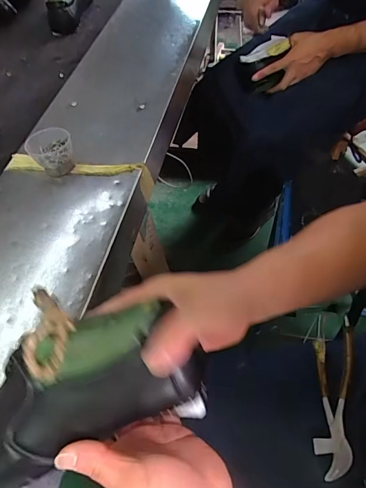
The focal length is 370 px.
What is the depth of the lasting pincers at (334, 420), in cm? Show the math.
Edge pixels: (345, 316), (345, 474)
Actual size ≈ 20.4 cm
Size in pixels = 474 - 316 = 158 px
Distance from the camera = focal length × actual size / size in pixels = 370 × 20.4 / 158 = 47.8 cm
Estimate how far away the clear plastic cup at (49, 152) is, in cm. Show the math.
Edge pixels: (24, 148), (72, 148)
Actual size ≈ 7.2 cm
Size in pixels = 72 - 24 = 48 px
Distance from the camera = focal length × actual size / size in pixels = 370 × 7.2 / 48 = 55.5 cm
